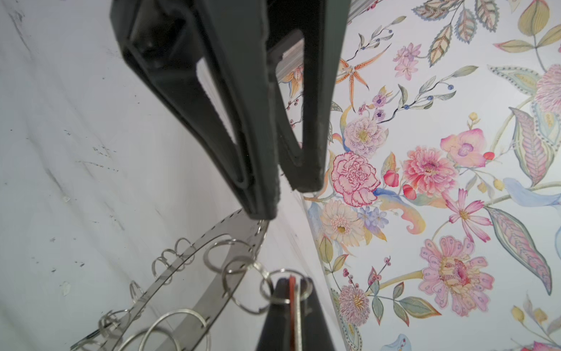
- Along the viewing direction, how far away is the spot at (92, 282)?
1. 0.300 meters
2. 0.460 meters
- 1. 0.300 meters
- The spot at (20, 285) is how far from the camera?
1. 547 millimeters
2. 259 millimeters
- 2. 259 millimeters
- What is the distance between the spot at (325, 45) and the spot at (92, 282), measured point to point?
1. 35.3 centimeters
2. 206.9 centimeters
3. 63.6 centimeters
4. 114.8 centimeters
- 1. 35.3 centimeters
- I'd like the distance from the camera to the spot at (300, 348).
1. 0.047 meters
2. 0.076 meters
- 2. 0.076 meters
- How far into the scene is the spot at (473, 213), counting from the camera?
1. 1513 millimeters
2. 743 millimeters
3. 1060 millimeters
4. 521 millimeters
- 4. 521 millimeters
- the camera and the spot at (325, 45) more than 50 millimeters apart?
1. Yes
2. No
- 1. Yes
